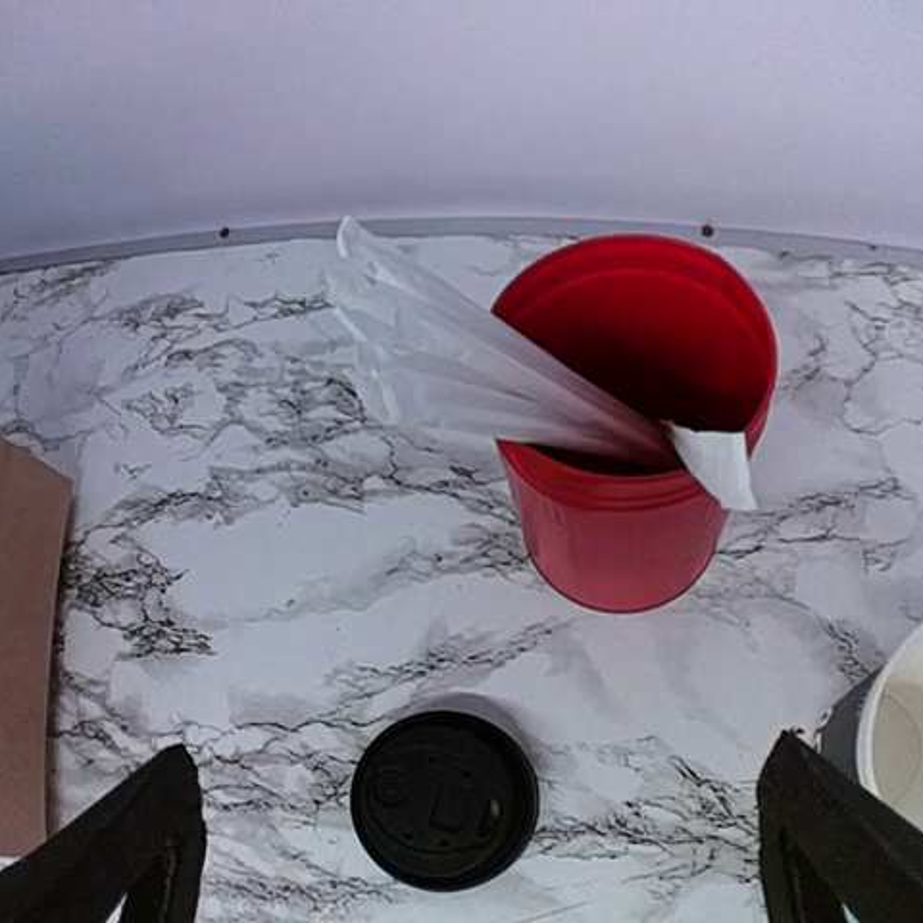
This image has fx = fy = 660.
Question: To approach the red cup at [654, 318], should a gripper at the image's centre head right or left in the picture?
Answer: Right.

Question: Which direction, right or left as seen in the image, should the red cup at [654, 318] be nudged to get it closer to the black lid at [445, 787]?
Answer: Left.

